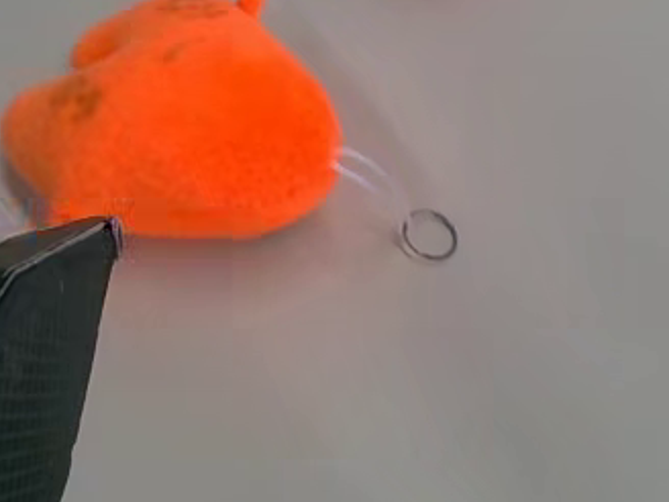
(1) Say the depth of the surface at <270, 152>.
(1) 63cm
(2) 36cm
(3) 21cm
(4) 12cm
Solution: 3
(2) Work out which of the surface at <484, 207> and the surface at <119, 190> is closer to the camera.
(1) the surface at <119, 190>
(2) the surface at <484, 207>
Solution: 1
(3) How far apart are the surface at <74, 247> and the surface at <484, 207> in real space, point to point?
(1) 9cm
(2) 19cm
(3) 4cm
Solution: 2
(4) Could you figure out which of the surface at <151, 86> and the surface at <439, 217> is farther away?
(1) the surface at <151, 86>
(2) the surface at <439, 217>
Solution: 2
